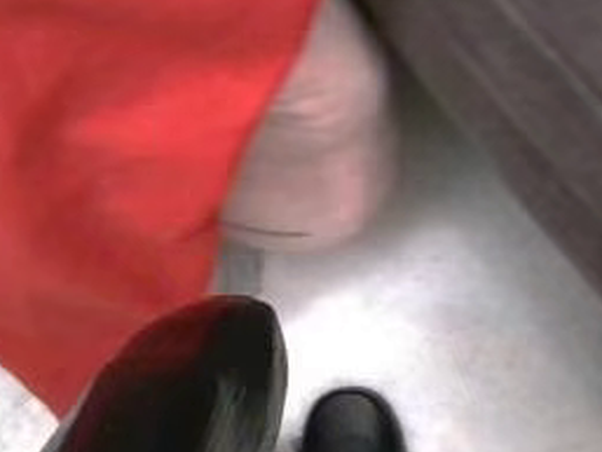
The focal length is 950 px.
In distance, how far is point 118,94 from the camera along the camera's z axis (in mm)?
258

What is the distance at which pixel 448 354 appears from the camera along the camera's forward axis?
63.7cm

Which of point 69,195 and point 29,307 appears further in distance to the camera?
point 29,307

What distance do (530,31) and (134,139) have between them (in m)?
0.116

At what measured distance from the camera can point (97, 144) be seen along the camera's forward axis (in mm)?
276

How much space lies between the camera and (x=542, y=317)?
0.628 metres

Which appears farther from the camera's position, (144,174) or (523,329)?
(523,329)

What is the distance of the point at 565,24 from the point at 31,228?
0.183 metres

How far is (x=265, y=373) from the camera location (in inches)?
3.61

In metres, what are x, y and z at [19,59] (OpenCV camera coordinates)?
(-0.069, -0.041, 0.241)

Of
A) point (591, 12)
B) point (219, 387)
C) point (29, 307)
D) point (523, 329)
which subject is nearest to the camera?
point (219, 387)

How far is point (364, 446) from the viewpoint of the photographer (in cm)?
61.7

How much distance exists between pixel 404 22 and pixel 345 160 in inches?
3.93

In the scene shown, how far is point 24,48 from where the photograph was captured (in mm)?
236

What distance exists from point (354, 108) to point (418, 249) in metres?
0.284

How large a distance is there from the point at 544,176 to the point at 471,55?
0.047m

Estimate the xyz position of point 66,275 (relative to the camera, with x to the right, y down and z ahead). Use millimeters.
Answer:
(-86, 18, 351)

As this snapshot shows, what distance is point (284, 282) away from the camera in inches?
25.82

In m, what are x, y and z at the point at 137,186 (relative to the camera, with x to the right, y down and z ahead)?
(-0.051, -0.012, 0.299)

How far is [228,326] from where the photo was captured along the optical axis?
0.088 metres

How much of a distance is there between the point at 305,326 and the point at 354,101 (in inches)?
12.15

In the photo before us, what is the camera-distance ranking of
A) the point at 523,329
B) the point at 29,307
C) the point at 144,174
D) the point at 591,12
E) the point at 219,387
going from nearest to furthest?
the point at 219,387 → the point at 591,12 → the point at 144,174 → the point at 29,307 → the point at 523,329
